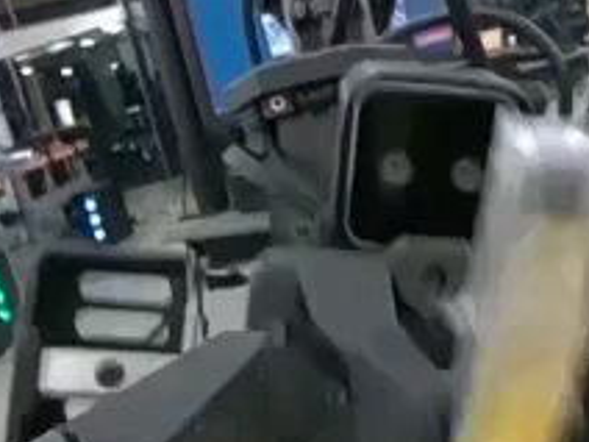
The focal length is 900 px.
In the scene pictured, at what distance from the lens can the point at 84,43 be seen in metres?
5.923

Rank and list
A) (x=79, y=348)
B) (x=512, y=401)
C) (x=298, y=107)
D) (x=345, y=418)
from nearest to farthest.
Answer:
(x=512, y=401), (x=345, y=418), (x=79, y=348), (x=298, y=107)

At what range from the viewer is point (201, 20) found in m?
1.110

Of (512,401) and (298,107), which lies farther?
(298,107)

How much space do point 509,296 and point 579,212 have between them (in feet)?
0.047

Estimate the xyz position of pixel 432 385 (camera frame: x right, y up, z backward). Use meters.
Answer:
(0.021, -0.025, -0.138)

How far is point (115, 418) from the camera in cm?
7.9

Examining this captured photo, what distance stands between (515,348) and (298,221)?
0.180 metres

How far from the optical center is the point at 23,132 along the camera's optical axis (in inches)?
231.66

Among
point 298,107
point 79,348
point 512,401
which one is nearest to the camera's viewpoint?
point 512,401

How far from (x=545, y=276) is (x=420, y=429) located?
0.037m

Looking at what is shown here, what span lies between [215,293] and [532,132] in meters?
1.209

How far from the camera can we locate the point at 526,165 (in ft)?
0.350

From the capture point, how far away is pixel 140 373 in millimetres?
211

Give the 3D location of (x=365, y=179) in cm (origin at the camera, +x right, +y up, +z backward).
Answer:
(1.9, 1.1, -23.2)

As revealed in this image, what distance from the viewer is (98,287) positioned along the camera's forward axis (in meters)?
0.219

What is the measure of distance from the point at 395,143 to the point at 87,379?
92mm

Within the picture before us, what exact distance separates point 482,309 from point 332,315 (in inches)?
2.72

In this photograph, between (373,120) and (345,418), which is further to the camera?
(373,120)

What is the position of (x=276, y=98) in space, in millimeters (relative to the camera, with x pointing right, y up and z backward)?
(-5, 40, -294)

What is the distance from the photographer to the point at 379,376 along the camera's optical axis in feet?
0.502

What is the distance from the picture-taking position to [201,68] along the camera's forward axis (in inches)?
44.09
